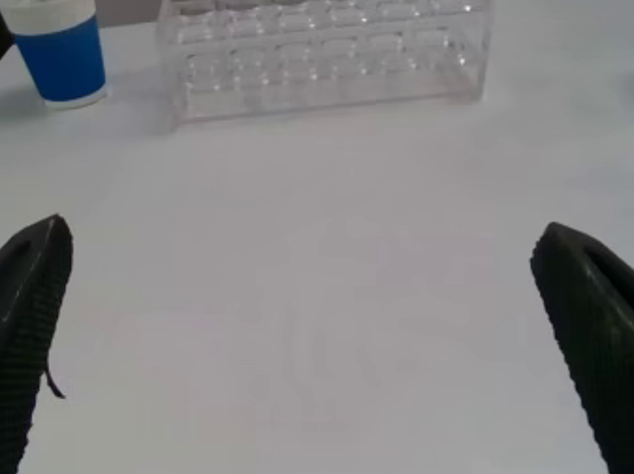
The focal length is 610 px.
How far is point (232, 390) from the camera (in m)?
0.280
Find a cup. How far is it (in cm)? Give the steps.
Pixel: (53, 25)
Edge pixels: (45, 0), (58, 108)
Apparent size = sqrt((58 - 45)^2 + (108 - 0)^2) = 109 px
Actual size: about 8.8 cm
Depth = focal length * actual size / apparent size = 610 * 8.8 / 109 = 49.2 cm
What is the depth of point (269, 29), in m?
0.434
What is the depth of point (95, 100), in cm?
52.3
